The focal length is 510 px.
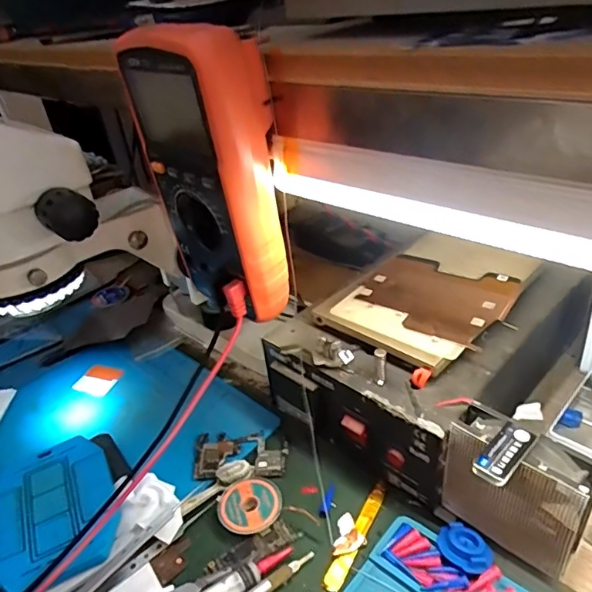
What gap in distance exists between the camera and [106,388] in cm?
52.0

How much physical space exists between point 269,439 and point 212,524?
0.085 meters

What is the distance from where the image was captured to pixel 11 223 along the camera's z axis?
0.344 metres

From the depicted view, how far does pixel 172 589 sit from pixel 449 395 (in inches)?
8.78

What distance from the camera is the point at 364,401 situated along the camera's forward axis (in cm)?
35.3

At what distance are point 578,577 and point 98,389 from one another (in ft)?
1.432

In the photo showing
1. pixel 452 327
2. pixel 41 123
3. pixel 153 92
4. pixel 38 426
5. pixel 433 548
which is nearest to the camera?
pixel 153 92

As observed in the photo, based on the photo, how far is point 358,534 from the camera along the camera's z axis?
0.354m

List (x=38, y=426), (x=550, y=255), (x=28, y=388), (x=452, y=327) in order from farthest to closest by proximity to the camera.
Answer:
(x=28, y=388) > (x=38, y=426) > (x=550, y=255) > (x=452, y=327)

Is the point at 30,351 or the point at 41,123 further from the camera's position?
the point at 41,123

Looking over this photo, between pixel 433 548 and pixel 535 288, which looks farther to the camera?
pixel 535 288

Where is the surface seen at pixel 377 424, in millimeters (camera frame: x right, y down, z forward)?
(56, 88, 350)

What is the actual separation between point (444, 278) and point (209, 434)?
9.45 inches

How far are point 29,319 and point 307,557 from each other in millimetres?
474

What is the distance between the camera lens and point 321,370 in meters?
0.371

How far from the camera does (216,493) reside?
1.278 feet

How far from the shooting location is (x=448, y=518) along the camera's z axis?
35.0cm

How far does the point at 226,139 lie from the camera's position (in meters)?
0.267

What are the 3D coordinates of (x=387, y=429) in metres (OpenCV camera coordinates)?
(0.062, 0.090, 0.344)

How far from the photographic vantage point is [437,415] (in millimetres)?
325

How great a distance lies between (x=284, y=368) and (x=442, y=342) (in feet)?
0.409

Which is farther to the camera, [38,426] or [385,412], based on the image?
[38,426]

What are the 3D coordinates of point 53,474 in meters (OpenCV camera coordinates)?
(-0.190, 0.140, 0.400)
